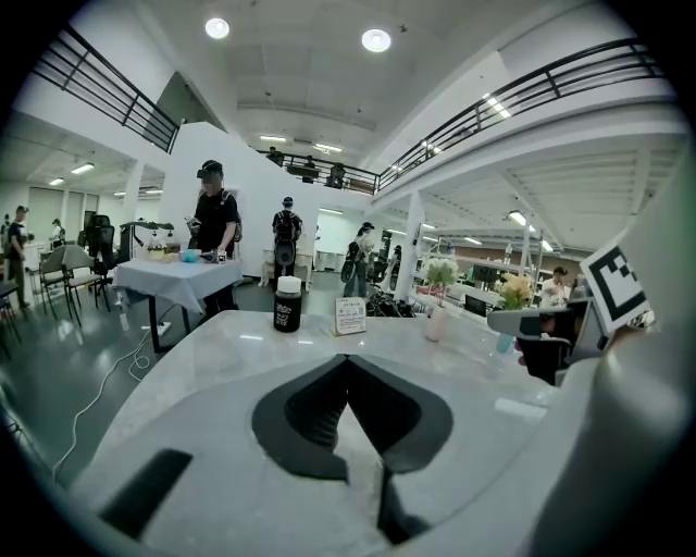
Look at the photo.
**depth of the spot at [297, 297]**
Roughly 46.3cm.

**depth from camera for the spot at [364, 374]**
Looks like 8.3cm.

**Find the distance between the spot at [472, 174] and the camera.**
The depth is 182.1cm.

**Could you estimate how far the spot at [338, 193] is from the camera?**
Somewhere near 468.9cm.

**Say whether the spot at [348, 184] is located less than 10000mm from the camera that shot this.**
yes

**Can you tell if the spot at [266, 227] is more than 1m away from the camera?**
yes

